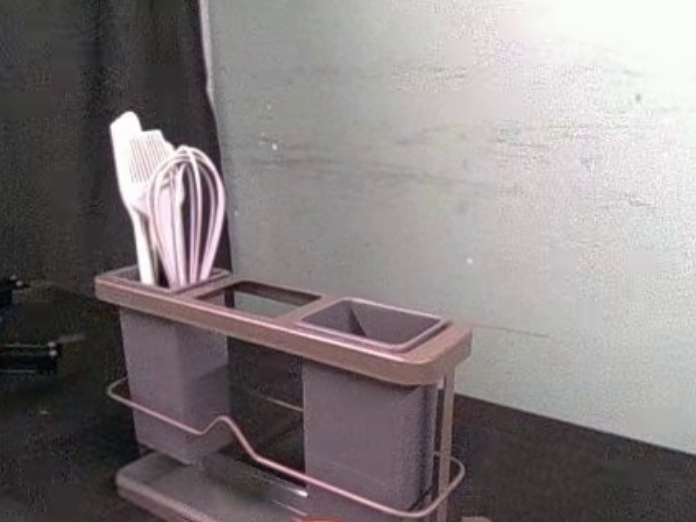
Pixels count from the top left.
(1) Checking: how far is point (96, 17) from my camera right now? No need to be exact.
Solution: 91 centimetres.
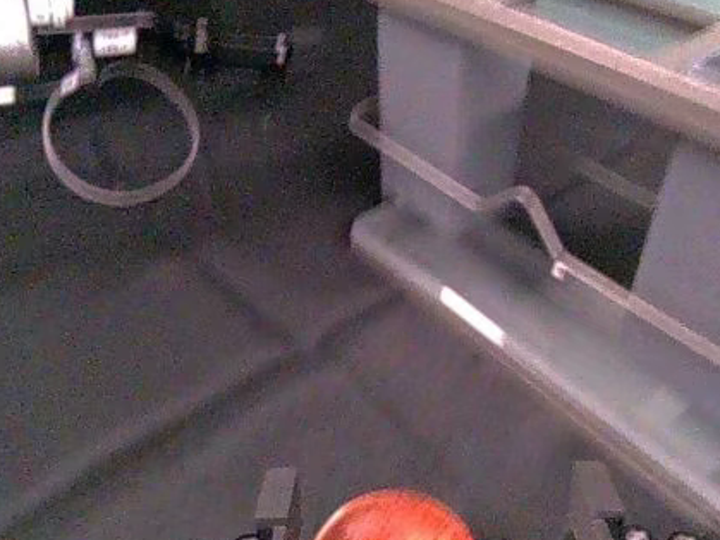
(2) Checking: how far is point (81, 52) from my camera right now? No need to be exact.
Solution: 35 centimetres.
